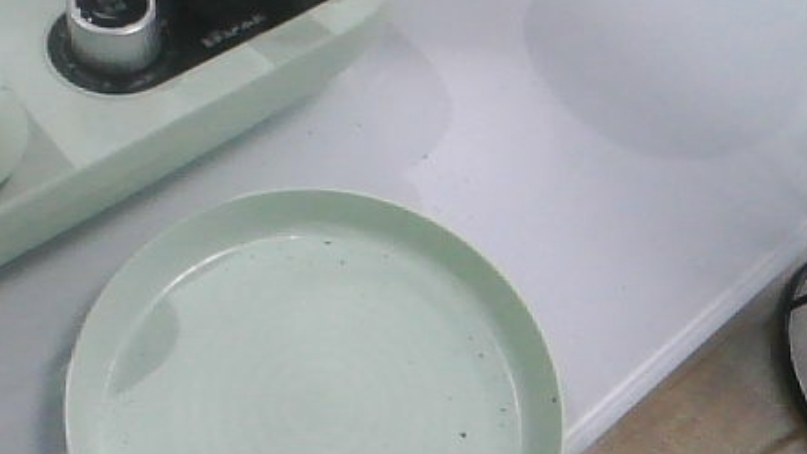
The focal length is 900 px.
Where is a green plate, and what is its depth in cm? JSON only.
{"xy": [319, 332], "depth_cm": 36.6}
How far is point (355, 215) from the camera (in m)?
0.384
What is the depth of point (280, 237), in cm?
38.4
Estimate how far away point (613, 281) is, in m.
0.406
